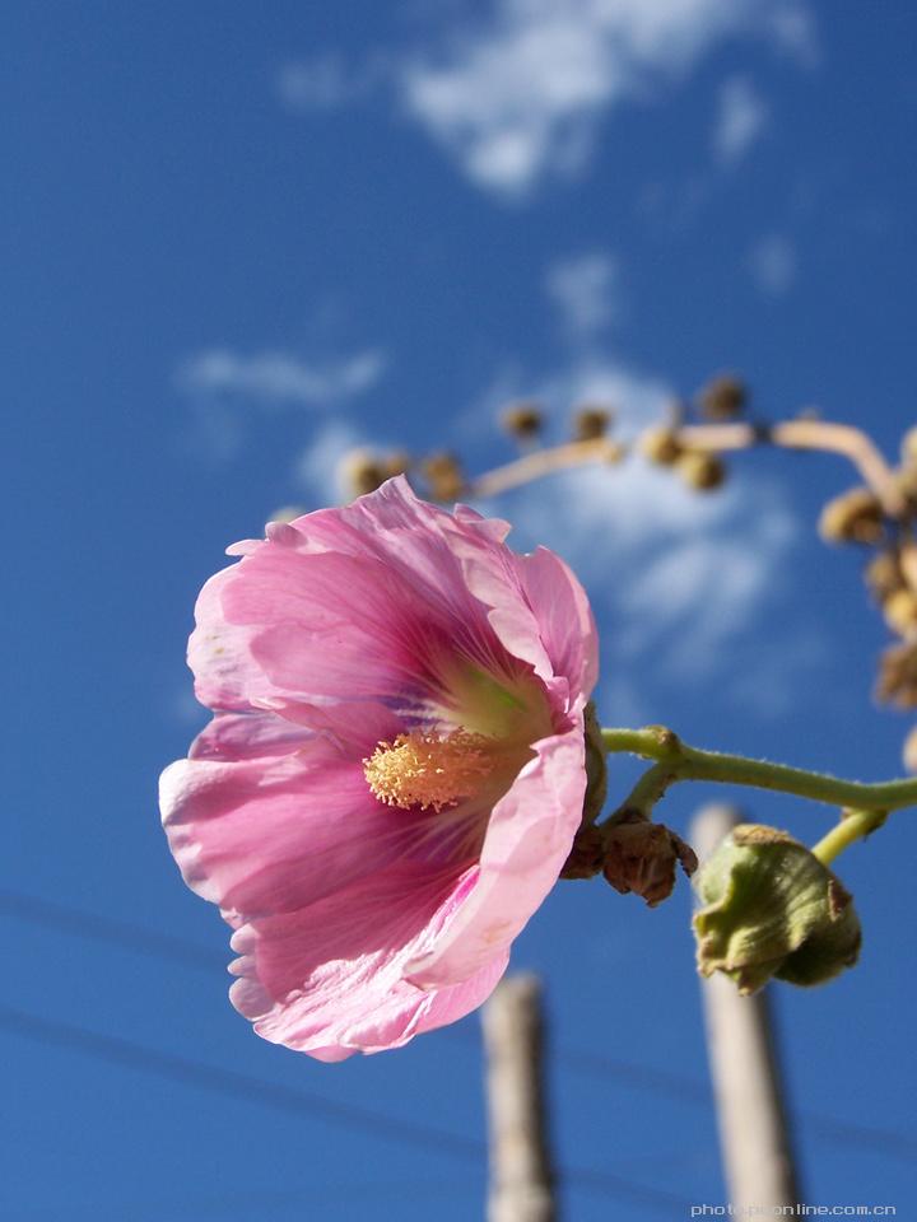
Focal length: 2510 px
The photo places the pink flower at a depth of three hundred seventy-nine millimetres.
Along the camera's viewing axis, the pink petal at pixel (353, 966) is three hundred sixty-four millimetres out.
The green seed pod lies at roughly three hundred sixty-seven millimetres from the camera.
